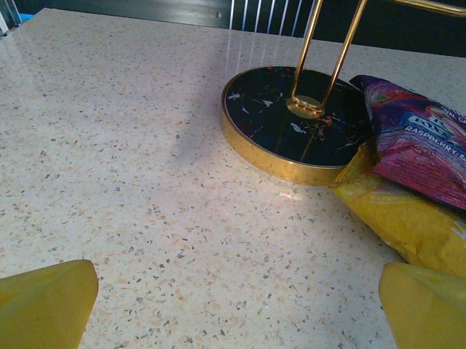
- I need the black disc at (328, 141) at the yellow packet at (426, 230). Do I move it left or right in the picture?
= right
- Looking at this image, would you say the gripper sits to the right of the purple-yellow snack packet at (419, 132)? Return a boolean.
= False
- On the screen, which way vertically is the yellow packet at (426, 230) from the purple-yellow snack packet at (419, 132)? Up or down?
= down
